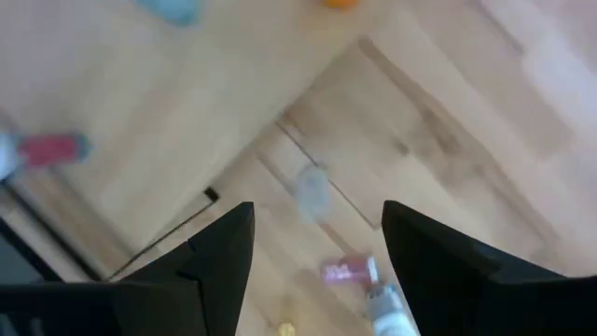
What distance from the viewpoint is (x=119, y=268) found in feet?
0.642

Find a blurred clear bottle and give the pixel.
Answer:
[311, 190]

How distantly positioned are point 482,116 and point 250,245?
302mm

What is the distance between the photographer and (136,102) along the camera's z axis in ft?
0.648

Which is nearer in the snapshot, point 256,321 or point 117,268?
point 117,268

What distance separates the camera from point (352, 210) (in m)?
0.337

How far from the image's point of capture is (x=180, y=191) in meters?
0.205

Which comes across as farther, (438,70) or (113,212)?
(438,70)

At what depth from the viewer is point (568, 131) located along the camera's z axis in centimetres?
29.6

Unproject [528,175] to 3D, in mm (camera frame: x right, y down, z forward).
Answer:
(240, 10, 308)

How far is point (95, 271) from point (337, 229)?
9.16 inches

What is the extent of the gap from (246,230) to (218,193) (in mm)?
275

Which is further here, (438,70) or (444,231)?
(438,70)

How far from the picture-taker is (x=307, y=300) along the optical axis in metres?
0.363

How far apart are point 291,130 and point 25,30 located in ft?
0.737

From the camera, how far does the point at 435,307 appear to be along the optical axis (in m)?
0.076

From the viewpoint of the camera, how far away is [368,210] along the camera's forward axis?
1.099ft

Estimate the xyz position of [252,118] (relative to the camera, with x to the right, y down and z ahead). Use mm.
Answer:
(-27, -30, 190)
